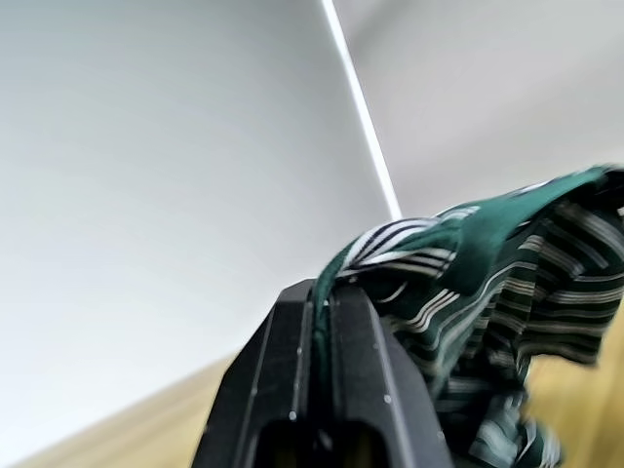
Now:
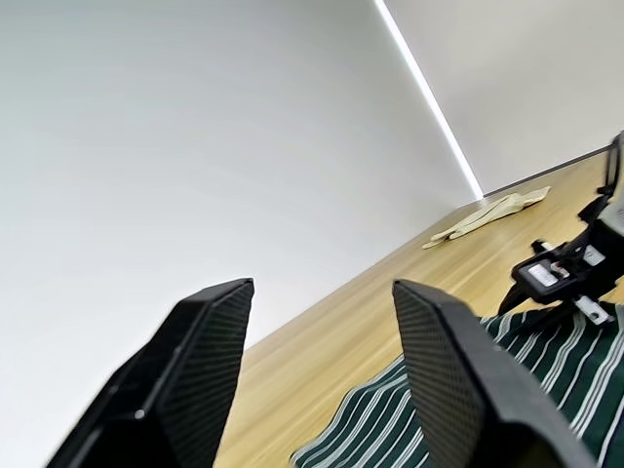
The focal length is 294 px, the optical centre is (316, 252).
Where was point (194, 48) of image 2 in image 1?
[171, 60]
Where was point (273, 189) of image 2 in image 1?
[227, 209]
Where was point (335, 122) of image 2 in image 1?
[297, 159]
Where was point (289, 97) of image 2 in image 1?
[257, 127]
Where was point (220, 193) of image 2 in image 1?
[170, 203]
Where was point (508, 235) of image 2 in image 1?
hidden
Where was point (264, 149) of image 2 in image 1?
[225, 169]
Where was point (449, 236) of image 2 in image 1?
hidden
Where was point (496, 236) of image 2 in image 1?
hidden
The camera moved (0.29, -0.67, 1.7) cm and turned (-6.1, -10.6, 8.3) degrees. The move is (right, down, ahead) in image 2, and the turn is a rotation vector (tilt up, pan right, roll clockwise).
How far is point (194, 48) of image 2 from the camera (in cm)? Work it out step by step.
Match in image 1: (171, 60)
Lens distortion: small
Without the rotation = (171, 60) rotated by (6.1, 10.6, -8.3) degrees = (198, 50)
Parallax in x = 198 - 194 = 4 px, too small to triangulate
Depth by eye ~ 69.7 cm
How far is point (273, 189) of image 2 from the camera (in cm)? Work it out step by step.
Match in image 1: (227, 209)
Lens distortion: small
Without the rotation = (227, 209) rotated by (6.1, 10.6, -8.3) degrees = (275, 188)
Parallax in x = 275 - 273 = 2 px, too small to triangulate
Depth by eye ~ 74.3 cm
